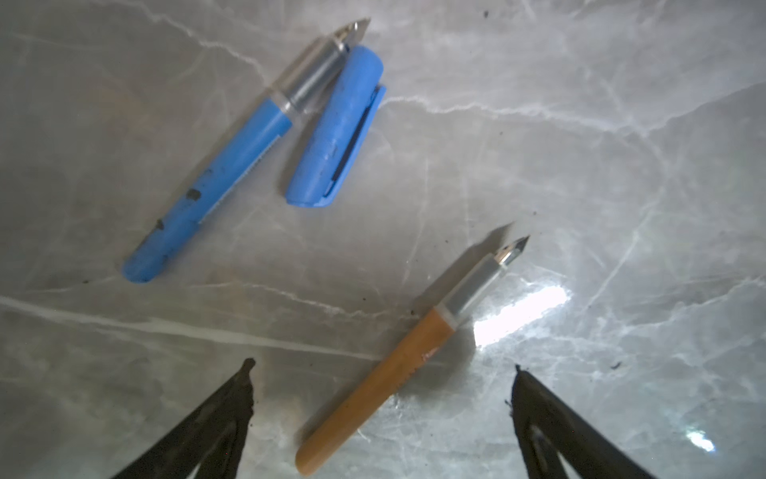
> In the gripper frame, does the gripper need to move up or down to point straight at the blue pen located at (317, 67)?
Up.
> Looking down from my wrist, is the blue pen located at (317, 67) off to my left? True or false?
True.
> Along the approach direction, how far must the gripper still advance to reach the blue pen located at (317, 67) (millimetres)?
54 millimetres.
